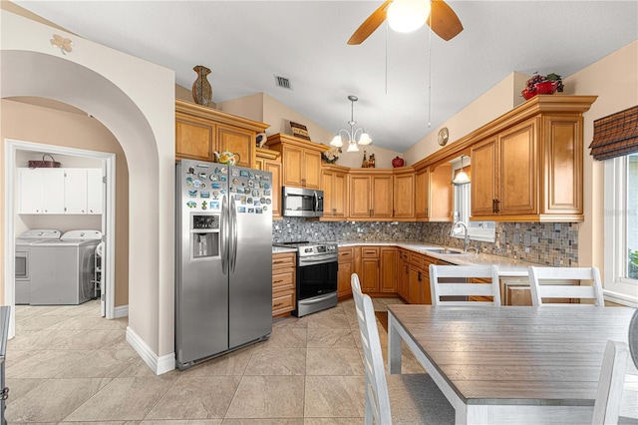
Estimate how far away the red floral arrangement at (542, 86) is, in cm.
234.2
